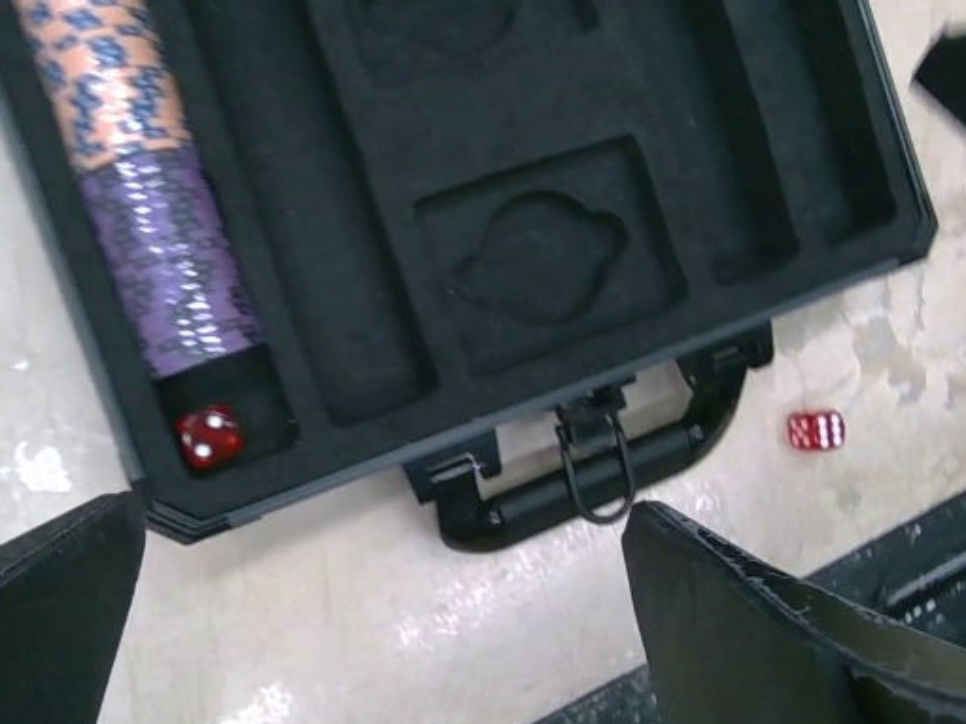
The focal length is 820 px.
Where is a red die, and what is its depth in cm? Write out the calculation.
Location: (208, 430)
Endpoints: (181, 449), (237, 425)
Apparent span = √((237 - 181)² + (449 - 425)²) = 61 px
Actual span ≈ 2.0 cm
Depth = focal length · actual span / apparent span = 820 · 2.0 / 61 = 26.9 cm
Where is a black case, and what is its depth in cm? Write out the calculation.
Location: (549, 120)
Endpoints: (48, 236), (922, 182)
Apparent span = √((922 - 48)² + (236 - 182)²) = 876 px
Actual span ≈ 33.8 cm
Depth = focal length · actual span / apparent span = 820 · 33.8 / 876 = 31.6 cm
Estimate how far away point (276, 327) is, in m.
0.28
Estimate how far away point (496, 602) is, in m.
0.35
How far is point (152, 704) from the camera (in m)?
0.32
